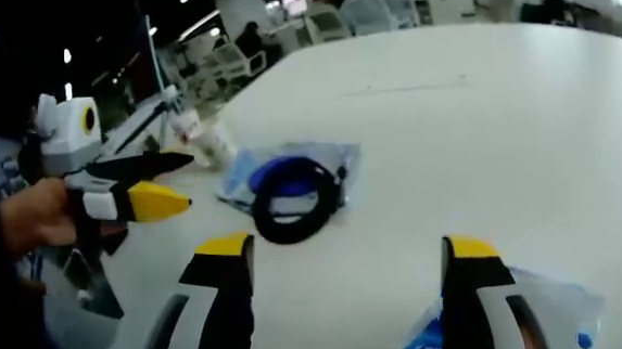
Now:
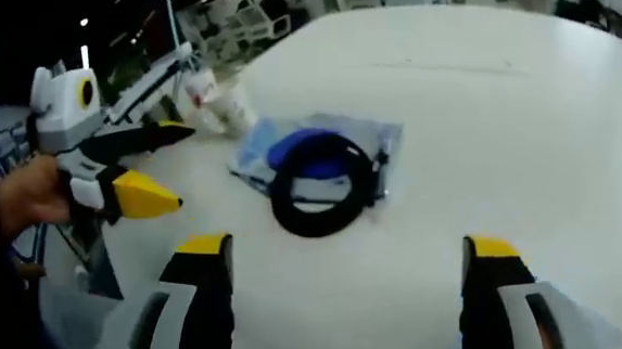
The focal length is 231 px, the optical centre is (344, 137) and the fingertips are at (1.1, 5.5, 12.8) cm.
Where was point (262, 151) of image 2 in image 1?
[243, 178]
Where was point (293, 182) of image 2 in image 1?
[271, 201]
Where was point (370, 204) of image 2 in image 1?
[333, 211]
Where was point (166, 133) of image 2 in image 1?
[166, 161]
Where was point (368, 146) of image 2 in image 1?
[331, 165]
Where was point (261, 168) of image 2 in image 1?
[243, 192]
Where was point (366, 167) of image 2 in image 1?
[330, 182]
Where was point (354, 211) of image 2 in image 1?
[322, 219]
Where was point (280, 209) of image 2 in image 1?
[261, 224]
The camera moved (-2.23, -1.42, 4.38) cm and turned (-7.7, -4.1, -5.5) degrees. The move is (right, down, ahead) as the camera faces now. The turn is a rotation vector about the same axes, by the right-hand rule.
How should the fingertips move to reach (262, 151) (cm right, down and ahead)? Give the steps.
In image 1: (243, 178)
Lens distortion: too large to triangulate
Depth by eye ≈ 30.1 cm
Right of the camera ≈ -11.2 cm
Down from the camera ≈ 1.9 cm
Offset = (right, down, depth) − fingertips = (-11.2, 1.9, 30.1) − (1.1, 5.5, 12.8) = (-12.3, -3.6, 17.3) cm
Would the fingertips close on that exact spot? no
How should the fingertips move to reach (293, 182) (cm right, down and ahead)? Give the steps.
In image 1: (271, 201)
Lens distortion: too large to triangulate
Depth by eye ≈ 24.3 cm
Right of the camera ≈ -5.5 cm
Down from the camera ≈ 4.9 cm
Offset = (right, down, depth) − fingertips = (-5.5, 4.9, 24.3) − (1.1, 5.5, 12.8) = (-6.6, -0.6, 11.5) cm
Would the fingertips close on that exact spot? no
